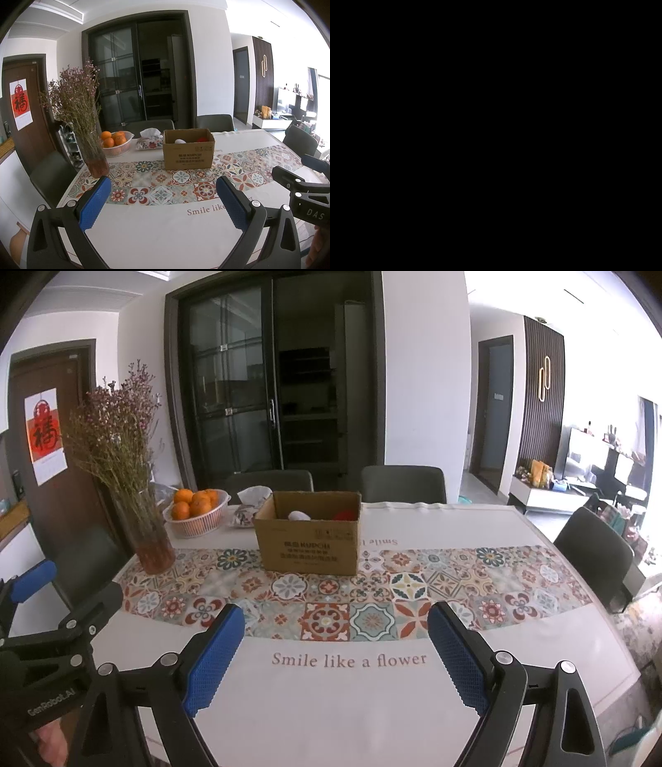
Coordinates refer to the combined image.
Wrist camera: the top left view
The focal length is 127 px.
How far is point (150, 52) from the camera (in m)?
1.58
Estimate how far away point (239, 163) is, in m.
0.59
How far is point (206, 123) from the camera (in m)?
0.99
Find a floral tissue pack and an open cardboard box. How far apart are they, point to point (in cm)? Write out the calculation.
Floral tissue pack: at (149, 140), depth ≈ 79.8 cm
Open cardboard box: at (187, 154), depth ≈ 55.8 cm
Gap in the image plane ≈ 20.4 cm
Depth gap = 79.8 - 55.8 = 24.0 cm
Straight-line distance = sqrt(gap in the image plane^2 + depth gap^2) = sqrt(20.4^2 + 24.0^2) = 31.5 cm
